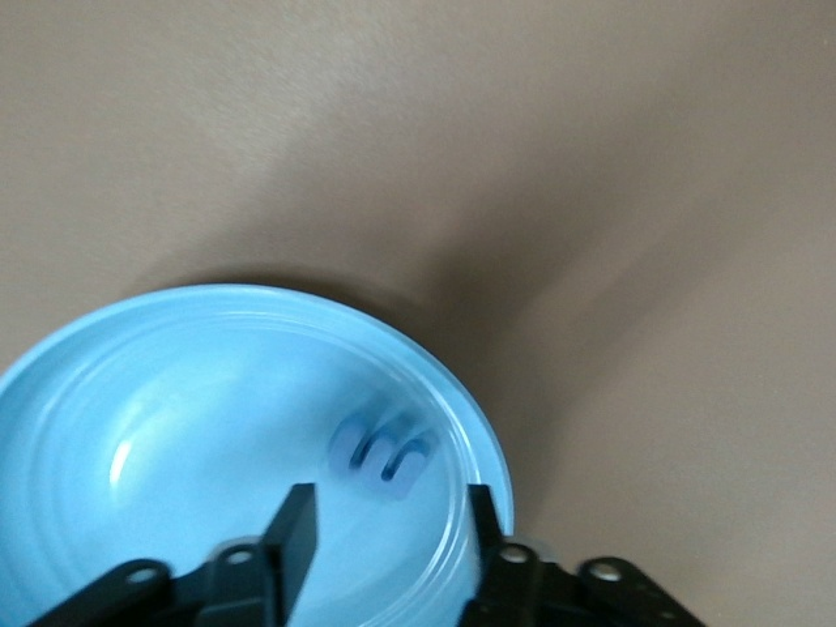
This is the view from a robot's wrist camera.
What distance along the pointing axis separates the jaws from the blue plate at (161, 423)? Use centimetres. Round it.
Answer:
Along where the gripper points, the separation between its tips and the blue plate at (161, 423) is 3 centimeters.
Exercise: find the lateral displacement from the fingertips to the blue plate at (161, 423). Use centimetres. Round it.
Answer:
Measured left/right from the fingertips, the blue plate at (161, 423) sits 9 centimeters to the left.
